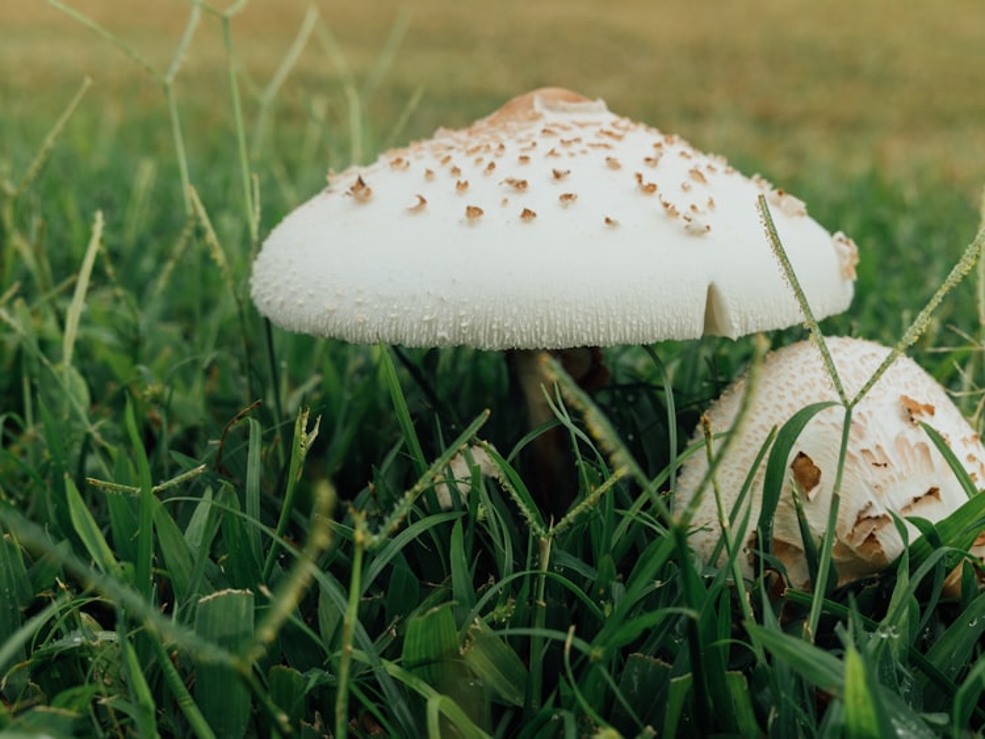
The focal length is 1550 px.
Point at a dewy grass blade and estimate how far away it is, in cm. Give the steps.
Pixel: (80, 294)
Edges: (66, 383), (99, 210)
Span in the image = sqrt((99 - 66)^2 + (383 - 210)^2) = 176 px
True span: about 4.9 cm
Depth = focal length * true span / span in the image = 1550 * 4.9 / 176 = 43.2 cm
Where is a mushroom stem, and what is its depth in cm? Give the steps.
Pixel: (539, 414)
Edges: (547, 515), (558, 349)
Span in the image = sqrt((558 - 547)^2 + (515 - 349)^2) = 166 px
True span: about 4.7 cm
Depth = focal length * true span / span in the image = 1550 * 4.7 / 166 = 43.9 cm
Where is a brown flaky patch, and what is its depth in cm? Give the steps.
Pixel: (528, 106)
Edges: (485, 121), (587, 97)
Span in the image = sqrt((587 - 485)^2 + (121 - 97)^2) = 105 px
True span: about 2.9 cm
Depth = focal length * true span / span in the image = 1550 * 2.9 / 105 = 42.8 cm
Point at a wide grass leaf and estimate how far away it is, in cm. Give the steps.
Pixel: (495, 664)
Edges: (469, 628), (524, 704)
Span in the image = sqrt((524 - 469)^2 + (704 - 628)^2) = 94 px
True span: about 2.1 cm
Depth = focal length * true span / span in the image = 1550 * 2.1 / 94 = 34.6 cm
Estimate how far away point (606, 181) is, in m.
0.389
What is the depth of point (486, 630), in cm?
34.5
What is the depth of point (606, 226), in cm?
37.5
